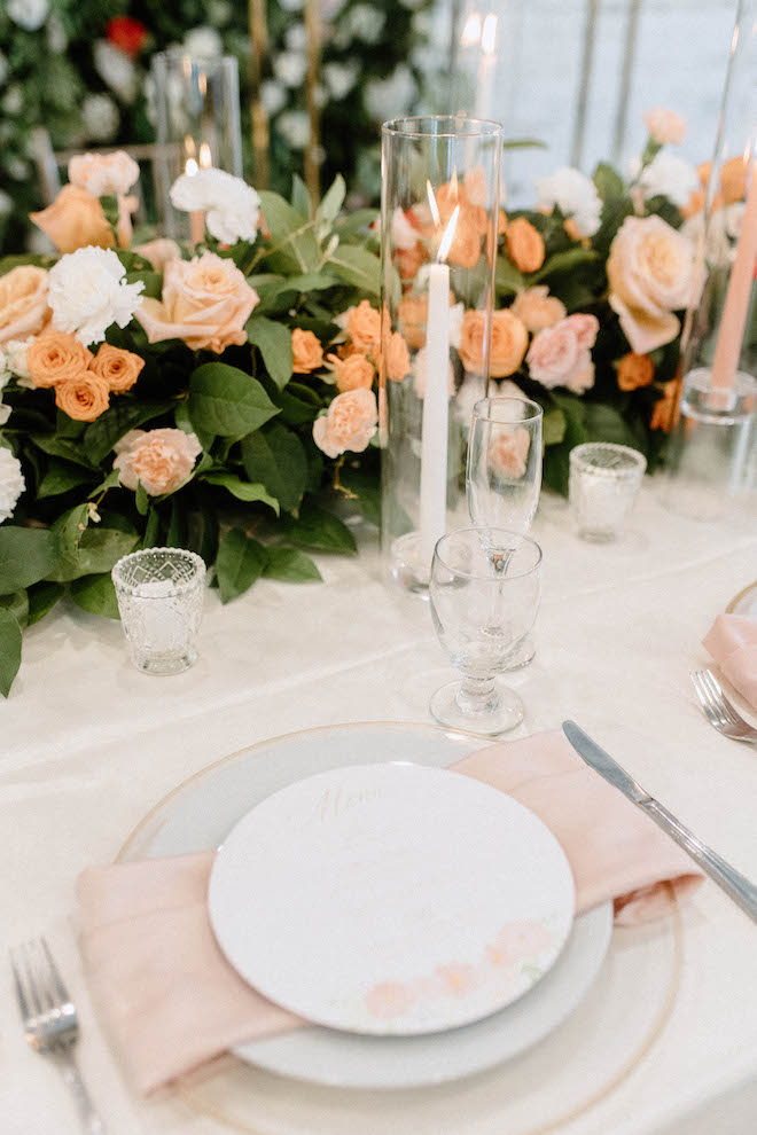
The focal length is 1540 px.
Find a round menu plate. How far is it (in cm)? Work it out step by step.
Location: (391, 898)
Endpoints: (209, 894), (574, 901)
Size in the image = √((574 − 209)² + (901 − 894)²) = 365 px
Actual size ≈ 20.2 cm
Distance from the camera = focal length × actual size / size in the image = 1540 × 20.2 / 365 = 85.2 cm
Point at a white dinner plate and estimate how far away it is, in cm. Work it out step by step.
Location: (329, 1046)
Endpoints: (223, 760), (505, 1056)
Size in the image = √((505 − 223)² + (1056 − 760)²) = 409 px
Actual size ≈ 22.2 cm
Distance from the camera = focal length × actual size / size in the image = 1540 × 22.2 / 409 = 83.6 cm
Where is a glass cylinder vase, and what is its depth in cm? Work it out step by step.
Location: (431, 323)
Endpoints: (414, 588), (445, 117)
Size in the image = √((445 − 414)² + (588 − 117)²) = 472 px
Actual size ≈ 35.8 cm
Distance from the camera = focal length × actual size / size in the image = 1540 × 35.8 / 472 = 116.8 cm
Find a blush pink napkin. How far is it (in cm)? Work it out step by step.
Location: (220, 1008)
Endpoints: (92, 989), (642, 815)
Size in the image = √((642 − 92)² + (989 − 815)²) = 577 px
Actual size ≈ 32.0 cm
Distance from the camera = focal length × actual size / size in the image = 1540 × 32.0 / 577 = 85.4 cm
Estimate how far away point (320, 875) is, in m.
0.871
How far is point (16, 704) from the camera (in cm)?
109.8
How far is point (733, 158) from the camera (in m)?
1.314
